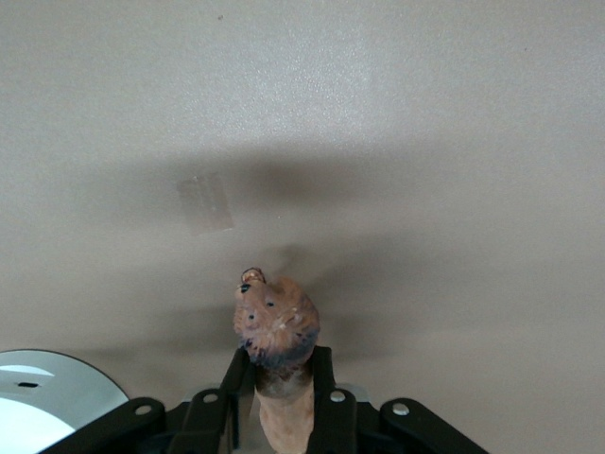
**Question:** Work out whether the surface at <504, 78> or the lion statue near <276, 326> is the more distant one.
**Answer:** surface at <504, 78>

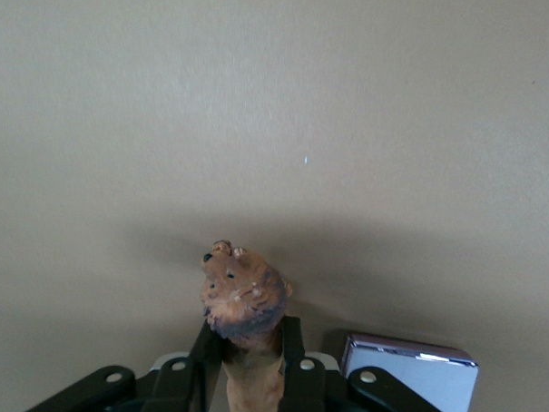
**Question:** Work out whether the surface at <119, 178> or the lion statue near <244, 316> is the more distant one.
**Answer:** surface at <119, 178>

